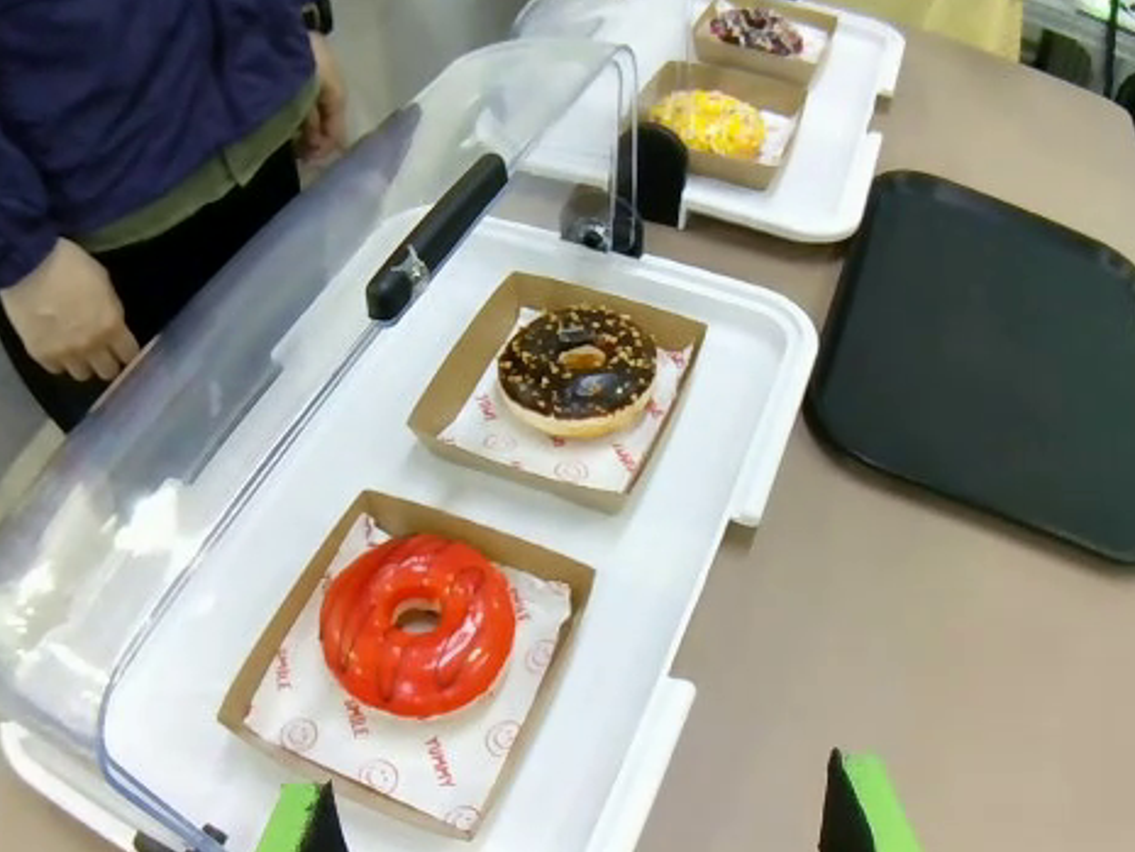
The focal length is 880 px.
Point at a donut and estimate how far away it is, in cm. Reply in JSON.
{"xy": [399, 670], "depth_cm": 39.1}
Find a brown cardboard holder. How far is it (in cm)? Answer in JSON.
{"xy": [403, 516], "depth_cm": 44.9}
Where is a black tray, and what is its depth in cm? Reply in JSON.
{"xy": [989, 374], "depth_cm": 53.5}
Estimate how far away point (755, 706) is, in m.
0.417
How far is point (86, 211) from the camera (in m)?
0.550
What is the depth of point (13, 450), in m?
1.796
